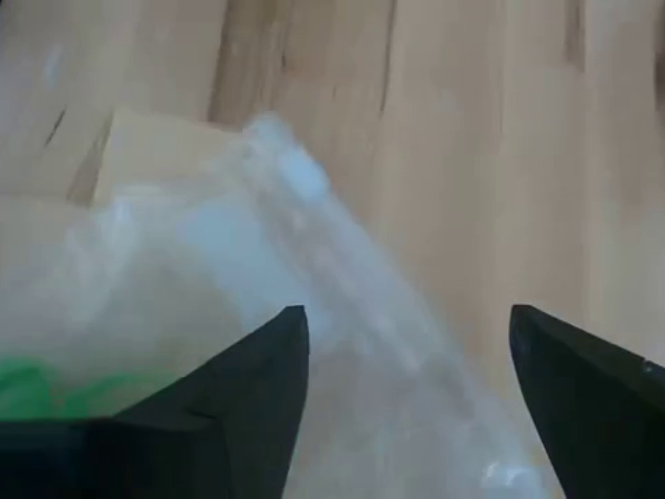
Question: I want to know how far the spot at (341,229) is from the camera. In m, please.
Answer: 0.151 m

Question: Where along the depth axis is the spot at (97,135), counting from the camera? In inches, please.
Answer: 5.2 in

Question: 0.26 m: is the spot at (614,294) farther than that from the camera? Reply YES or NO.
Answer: NO

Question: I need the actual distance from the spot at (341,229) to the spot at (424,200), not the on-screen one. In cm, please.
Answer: 3.5 cm

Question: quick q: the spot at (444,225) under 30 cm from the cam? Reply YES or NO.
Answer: YES

